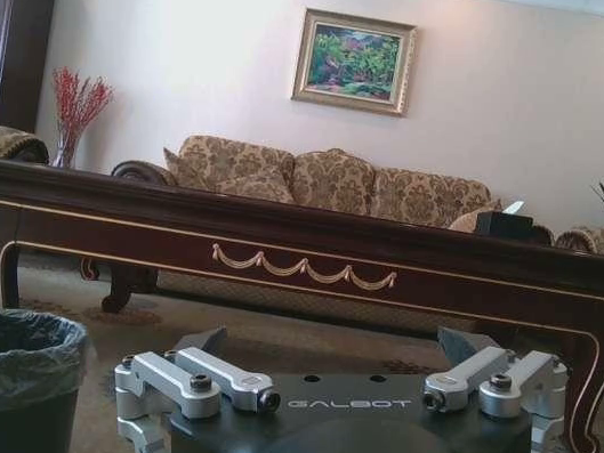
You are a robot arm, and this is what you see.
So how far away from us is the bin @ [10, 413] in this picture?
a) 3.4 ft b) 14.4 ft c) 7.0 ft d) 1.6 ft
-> d) 1.6 ft
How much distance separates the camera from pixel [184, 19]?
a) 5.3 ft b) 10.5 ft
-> b) 10.5 ft
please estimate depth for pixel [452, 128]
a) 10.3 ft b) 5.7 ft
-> a) 10.3 ft
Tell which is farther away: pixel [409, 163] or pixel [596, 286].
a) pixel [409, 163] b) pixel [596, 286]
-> a) pixel [409, 163]
